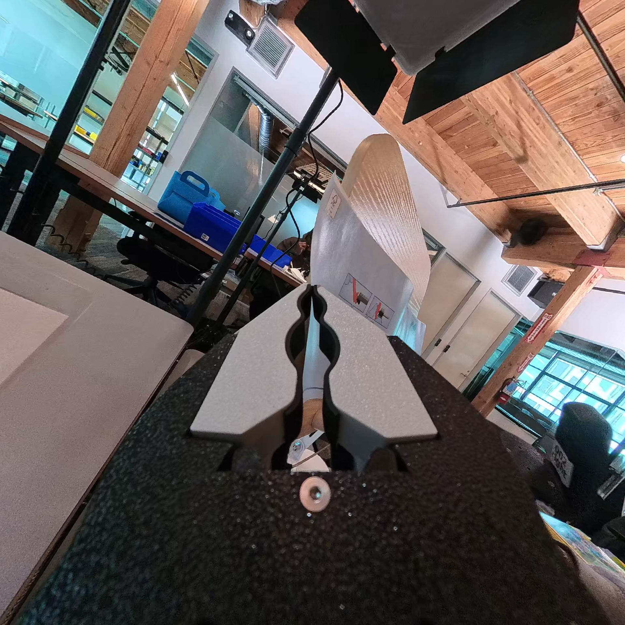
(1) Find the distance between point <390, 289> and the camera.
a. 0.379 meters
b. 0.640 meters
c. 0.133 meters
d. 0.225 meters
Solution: d
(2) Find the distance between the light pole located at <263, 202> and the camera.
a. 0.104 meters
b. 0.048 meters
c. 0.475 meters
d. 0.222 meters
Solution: c
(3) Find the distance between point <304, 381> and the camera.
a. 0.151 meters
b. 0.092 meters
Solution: a
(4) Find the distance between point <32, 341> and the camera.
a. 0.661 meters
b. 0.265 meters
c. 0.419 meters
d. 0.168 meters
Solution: b
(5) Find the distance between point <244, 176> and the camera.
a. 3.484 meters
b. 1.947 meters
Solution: a
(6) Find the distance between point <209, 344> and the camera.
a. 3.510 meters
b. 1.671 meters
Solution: b
